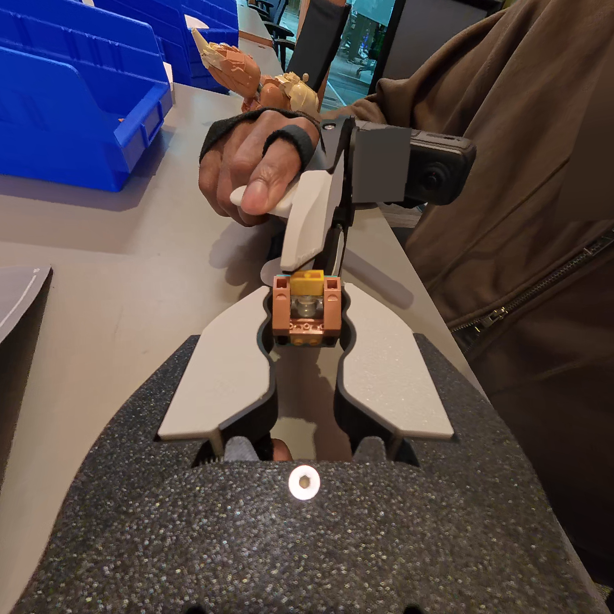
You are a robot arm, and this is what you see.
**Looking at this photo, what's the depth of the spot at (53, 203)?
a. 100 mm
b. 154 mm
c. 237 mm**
c. 237 mm

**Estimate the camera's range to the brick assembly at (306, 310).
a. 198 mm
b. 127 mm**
b. 127 mm

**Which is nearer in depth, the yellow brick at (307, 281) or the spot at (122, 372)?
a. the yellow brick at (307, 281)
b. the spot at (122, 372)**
a. the yellow brick at (307, 281)

